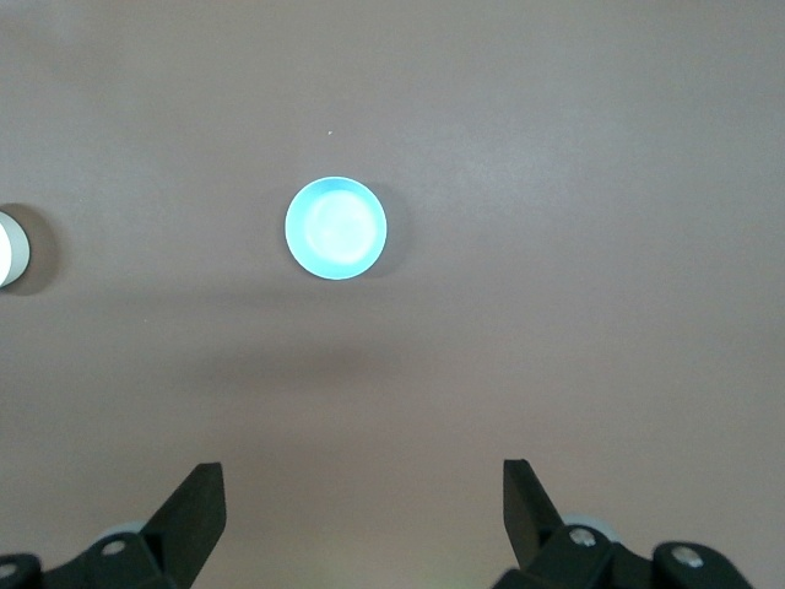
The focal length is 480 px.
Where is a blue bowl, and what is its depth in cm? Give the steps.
Pixel: (336, 221)
Edges: (335, 177), (335, 279)
Size in the image = 279 − 177 = 102 px
Real size ≈ 12.1 cm
Depth = focal length × real size ÷ size in the image = 480 × 12.1 ÷ 102 = 56.9 cm
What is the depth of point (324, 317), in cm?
62.2
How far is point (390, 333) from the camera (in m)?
0.622
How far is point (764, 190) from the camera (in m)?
0.575
